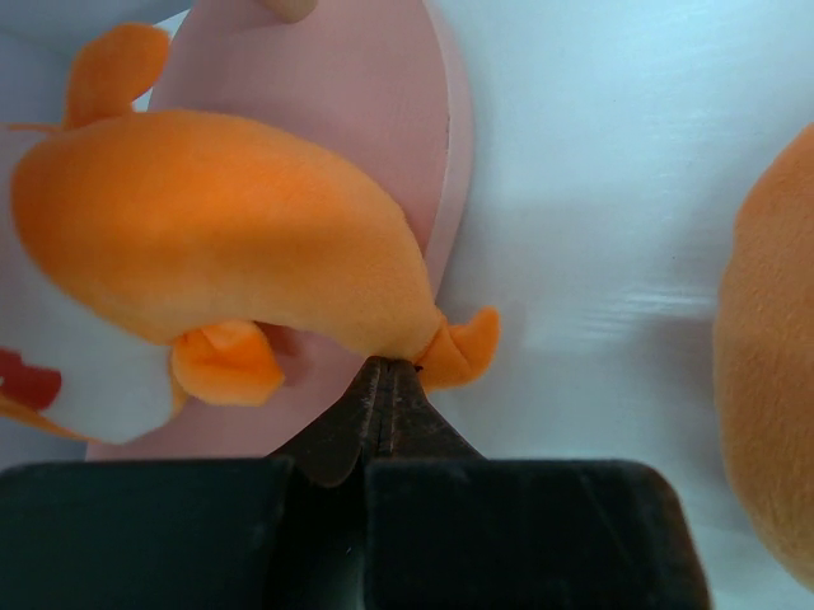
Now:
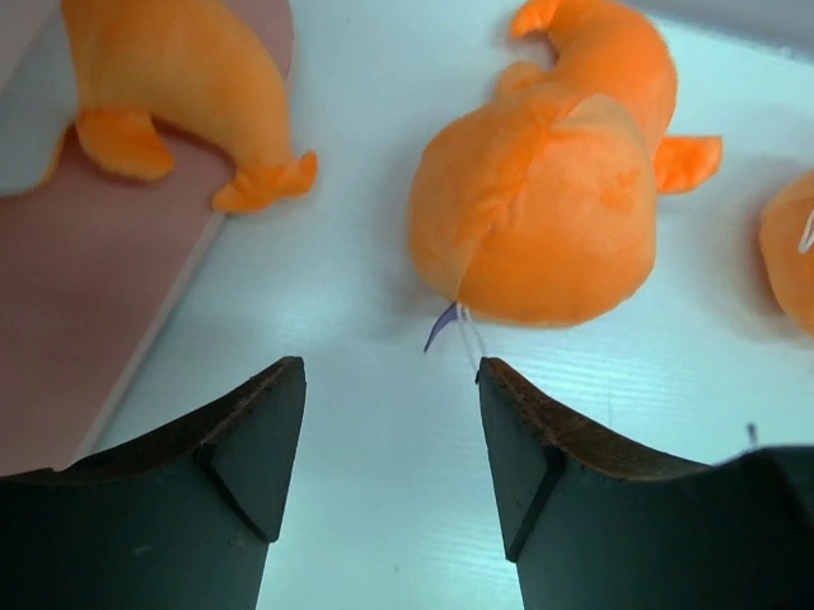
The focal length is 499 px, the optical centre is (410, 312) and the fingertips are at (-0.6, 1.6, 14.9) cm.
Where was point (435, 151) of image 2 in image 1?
[772, 213]
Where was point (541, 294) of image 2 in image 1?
out of view
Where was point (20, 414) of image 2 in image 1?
out of view
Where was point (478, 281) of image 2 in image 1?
out of view
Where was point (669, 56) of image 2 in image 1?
out of view
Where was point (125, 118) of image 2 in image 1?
[214, 331]
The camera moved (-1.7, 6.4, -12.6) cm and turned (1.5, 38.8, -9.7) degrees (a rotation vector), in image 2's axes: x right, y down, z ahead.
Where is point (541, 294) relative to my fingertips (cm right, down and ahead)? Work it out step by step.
Same point in image 1: out of view, so can't triangulate
Depth by eye ≈ 21.7 cm
Right of the camera = (x - centre x) × depth / focal length = (541 - 410) × 21.7 / 499 = 5.7 cm
Down from the camera = (y - centre y) × depth / focal length = (294 - 312) × 21.7 / 499 = -0.8 cm
Offset = (right, down, depth) - fingertips = (5.7, -0.8, 21.7) - (-0.6, 1.6, 14.9) = (6.3, -2.4, 6.8) cm
Between the fingers? no
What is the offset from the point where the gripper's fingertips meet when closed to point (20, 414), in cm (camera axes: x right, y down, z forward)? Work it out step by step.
Same point in image 1: out of view, so can't triangulate
Depth by eye ≈ 23.8 cm
Right of the camera ≈ -18.8 cm
Down from the camera ≈ 5.0 cm
Offset = (right, down, depth) - fingertips = (-18.8, 5.0, 23.8) - (-0.6, 1.6, 14.9) = (-18.2, 3.4, 8.9) cm
Between the fingers? no
